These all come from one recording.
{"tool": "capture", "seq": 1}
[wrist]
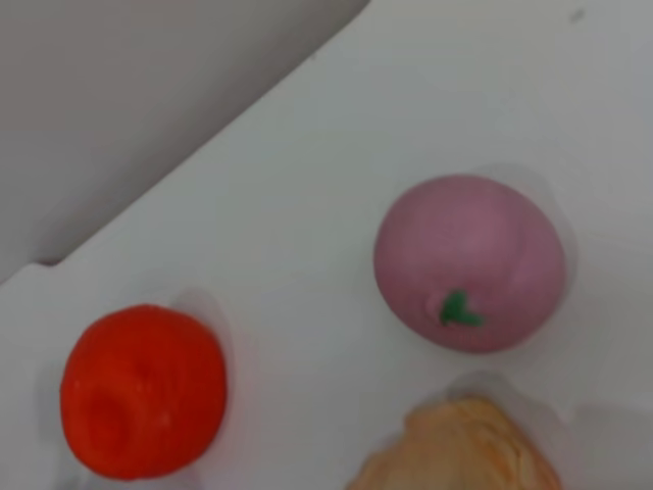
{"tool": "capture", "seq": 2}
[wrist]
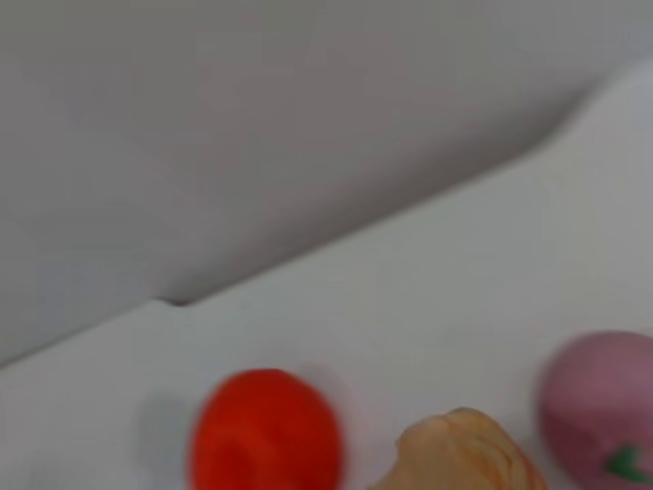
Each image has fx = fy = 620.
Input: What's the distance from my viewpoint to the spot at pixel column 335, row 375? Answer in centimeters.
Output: Depth: 38.8cm.
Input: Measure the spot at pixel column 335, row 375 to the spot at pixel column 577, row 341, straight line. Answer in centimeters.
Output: That's roughly 15.2cm.
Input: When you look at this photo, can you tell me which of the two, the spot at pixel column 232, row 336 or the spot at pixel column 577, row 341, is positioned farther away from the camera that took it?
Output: The spot at pixel column 232, row 336 is the farther one.
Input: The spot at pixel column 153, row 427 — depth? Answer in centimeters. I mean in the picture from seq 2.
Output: 49.7cm from the camera.
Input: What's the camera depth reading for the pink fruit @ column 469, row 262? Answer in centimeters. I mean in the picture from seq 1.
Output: 20.2cm or so.
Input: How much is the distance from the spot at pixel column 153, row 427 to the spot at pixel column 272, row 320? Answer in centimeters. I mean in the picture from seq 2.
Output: Roughly 13.8cm.
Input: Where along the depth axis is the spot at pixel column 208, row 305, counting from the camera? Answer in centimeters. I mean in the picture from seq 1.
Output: The spot at pixel column 208, row 305 sits about 34.7cm away.
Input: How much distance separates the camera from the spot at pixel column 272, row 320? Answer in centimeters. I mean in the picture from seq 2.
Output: It's 45.8cm away.
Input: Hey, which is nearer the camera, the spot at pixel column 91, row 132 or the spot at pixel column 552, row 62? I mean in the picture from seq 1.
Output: The spot at pixel column 552, row 62 is the nearer one.
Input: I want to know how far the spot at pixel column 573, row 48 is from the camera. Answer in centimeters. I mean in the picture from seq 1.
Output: It's roughly 23.9cm from the lens.
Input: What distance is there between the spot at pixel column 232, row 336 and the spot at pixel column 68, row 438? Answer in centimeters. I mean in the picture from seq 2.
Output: It comes to 22.5cm.
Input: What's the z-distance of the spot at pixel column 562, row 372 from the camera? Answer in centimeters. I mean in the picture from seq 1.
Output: Roughly 21.4cm.
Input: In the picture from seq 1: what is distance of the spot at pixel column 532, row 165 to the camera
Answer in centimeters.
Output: 23.9cm, roughly.
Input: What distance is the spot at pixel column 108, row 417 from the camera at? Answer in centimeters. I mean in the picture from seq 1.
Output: Approximately 29.7cm.
